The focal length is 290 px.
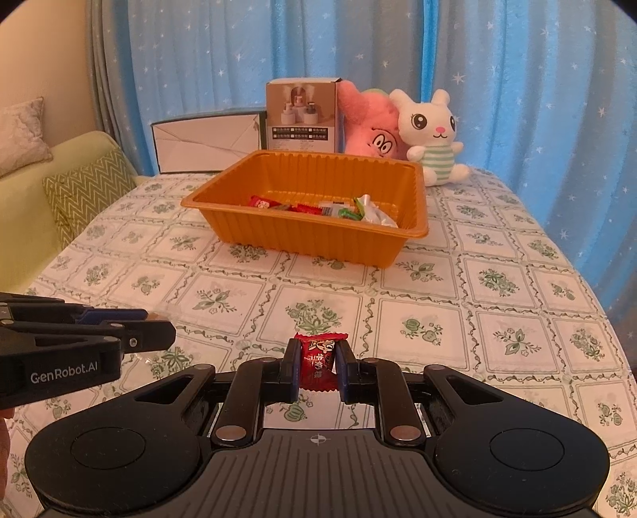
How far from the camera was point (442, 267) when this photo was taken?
32.6 cm

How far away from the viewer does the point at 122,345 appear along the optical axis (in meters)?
0.12

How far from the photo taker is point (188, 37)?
2.455 ft

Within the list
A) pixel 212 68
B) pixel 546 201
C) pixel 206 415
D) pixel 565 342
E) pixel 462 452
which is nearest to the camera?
pixel 462 452

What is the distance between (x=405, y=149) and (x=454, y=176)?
10.9 centimetres

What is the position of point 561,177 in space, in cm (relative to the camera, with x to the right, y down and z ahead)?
(66.1, -26.5, 57.3)

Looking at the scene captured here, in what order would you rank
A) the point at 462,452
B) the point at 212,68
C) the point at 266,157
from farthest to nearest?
1. the point at 212,68
2. the point at 266,157
3. the point at 462,452

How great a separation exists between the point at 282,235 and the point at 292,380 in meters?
0.25

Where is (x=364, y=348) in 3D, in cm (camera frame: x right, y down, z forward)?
(3.9, 6.1, 24.5)

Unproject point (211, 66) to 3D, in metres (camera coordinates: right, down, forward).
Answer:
(-0.368, -0.718, 0.792)

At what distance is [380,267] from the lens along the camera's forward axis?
0.32 m

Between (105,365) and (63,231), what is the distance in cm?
128.0

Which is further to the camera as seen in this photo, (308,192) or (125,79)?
(125,79)

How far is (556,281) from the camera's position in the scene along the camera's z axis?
30.1 cm

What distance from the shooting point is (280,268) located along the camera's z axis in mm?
330

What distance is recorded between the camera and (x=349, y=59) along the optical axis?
0.65 meters

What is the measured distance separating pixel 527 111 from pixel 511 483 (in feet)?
2.75

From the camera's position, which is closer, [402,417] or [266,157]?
[402,417]

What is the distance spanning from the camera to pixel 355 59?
2.099 ft

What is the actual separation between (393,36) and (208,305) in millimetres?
686

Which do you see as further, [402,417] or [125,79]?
[125,79]

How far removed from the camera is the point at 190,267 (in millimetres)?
334

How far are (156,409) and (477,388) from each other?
3.37 inches
